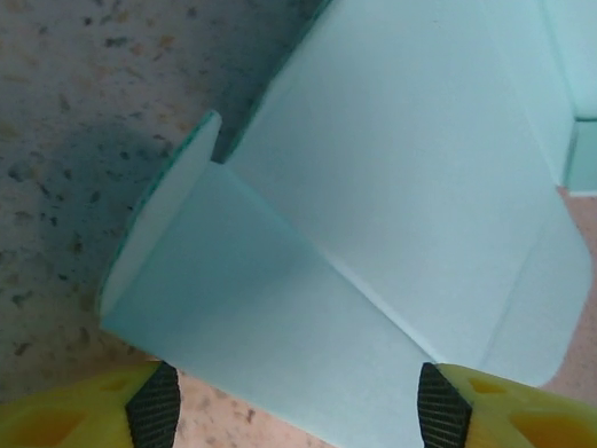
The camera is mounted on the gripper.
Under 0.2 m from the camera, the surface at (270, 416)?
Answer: Yes
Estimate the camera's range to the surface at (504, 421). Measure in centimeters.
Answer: 6.7 cm
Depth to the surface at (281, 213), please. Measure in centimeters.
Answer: 11.0 cm
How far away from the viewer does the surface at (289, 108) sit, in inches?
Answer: 4.3 in
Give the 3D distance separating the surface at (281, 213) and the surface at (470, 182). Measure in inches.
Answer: 3.2 in
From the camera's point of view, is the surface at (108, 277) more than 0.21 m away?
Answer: No
